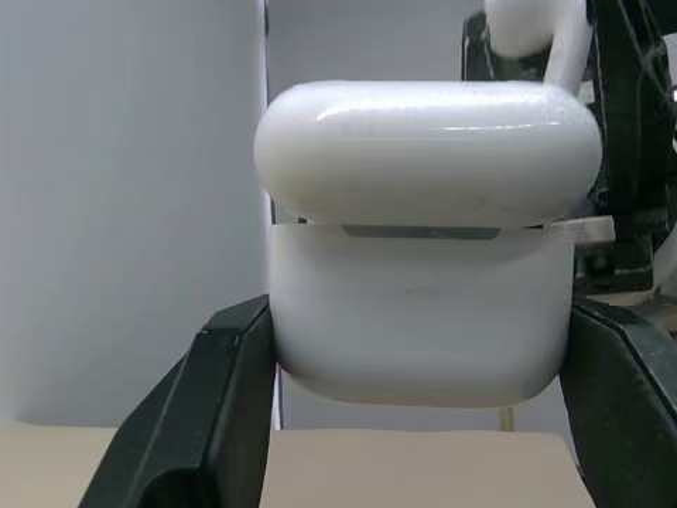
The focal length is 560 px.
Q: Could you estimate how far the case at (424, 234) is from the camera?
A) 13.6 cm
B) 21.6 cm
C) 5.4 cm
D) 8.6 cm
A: D
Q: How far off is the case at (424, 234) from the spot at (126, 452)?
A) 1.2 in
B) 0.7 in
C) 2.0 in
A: C
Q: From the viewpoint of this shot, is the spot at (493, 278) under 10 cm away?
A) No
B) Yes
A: B
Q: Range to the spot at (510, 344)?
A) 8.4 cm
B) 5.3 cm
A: A
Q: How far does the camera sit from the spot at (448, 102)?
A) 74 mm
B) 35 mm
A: A
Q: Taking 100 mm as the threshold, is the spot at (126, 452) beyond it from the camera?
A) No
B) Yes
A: A
